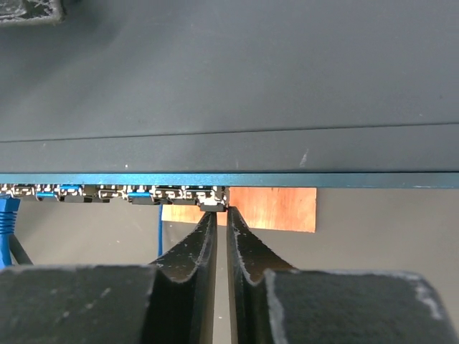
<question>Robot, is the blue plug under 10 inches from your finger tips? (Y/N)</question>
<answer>Y.</answer>
